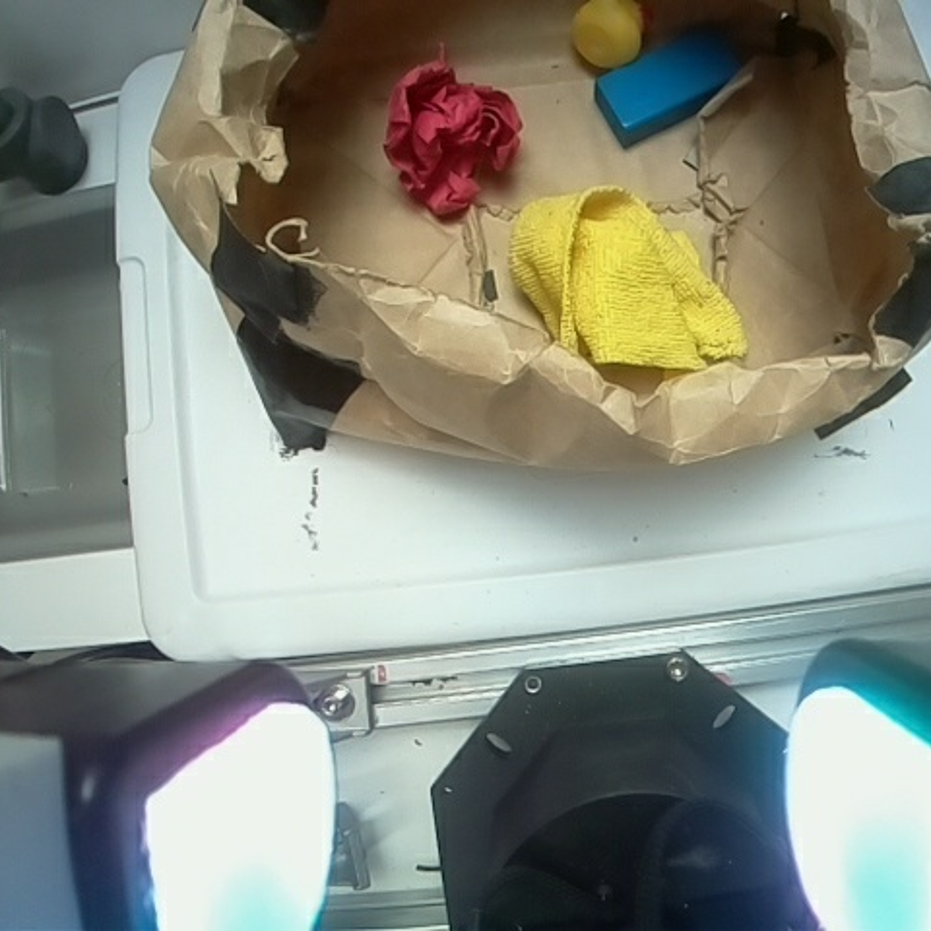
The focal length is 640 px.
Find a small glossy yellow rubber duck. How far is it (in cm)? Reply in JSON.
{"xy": [608, 30], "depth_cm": 26.5}
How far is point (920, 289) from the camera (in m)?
0.172
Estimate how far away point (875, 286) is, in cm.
25.8
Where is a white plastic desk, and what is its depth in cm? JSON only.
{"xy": [590, 522], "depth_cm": 28.3}
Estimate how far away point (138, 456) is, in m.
0.292
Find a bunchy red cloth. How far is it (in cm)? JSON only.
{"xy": [450, 132], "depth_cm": 24.7}
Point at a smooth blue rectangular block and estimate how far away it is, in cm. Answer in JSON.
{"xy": [672, 84], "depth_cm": 27.6}
